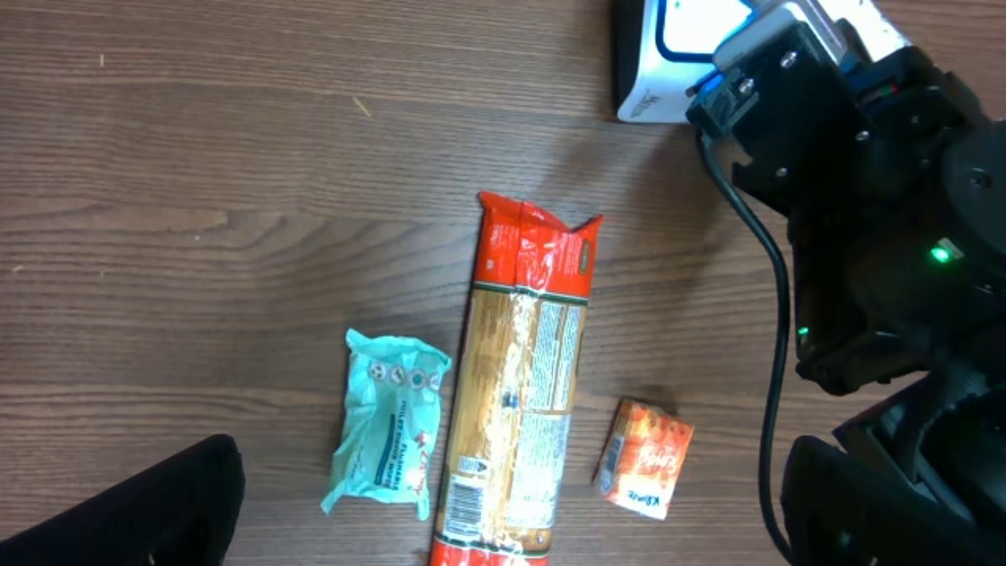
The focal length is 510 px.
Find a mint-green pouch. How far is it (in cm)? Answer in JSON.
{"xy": [382, 456], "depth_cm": 34.2}
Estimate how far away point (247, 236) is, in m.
0.358
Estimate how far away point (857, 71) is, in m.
0.239
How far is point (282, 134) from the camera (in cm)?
36.2
